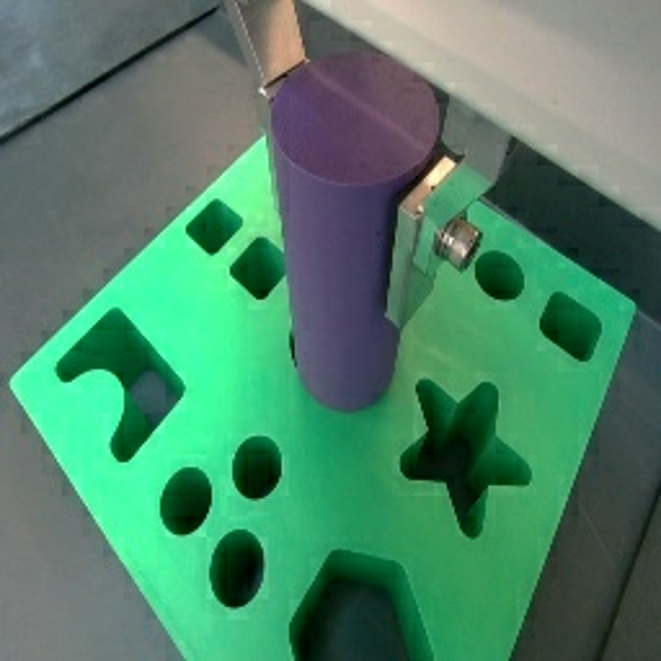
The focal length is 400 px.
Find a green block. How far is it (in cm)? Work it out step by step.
Pixel: (512, 334)
Edge pixels: (60, 332), (560, 512)
Apparent span = √((560 - 60)² + (512 - 332)²) = 531 px
Physical span ≈ 24.2 cm
Distance from the camera = focal length × physical span / apparent span = 400 × 24.2 / 531 = 18.2 cm
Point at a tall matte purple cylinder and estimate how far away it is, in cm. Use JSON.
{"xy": [349, 130], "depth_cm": 11.4}
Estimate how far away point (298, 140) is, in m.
0.11
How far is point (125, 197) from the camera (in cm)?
31.9
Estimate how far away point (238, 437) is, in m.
0.18
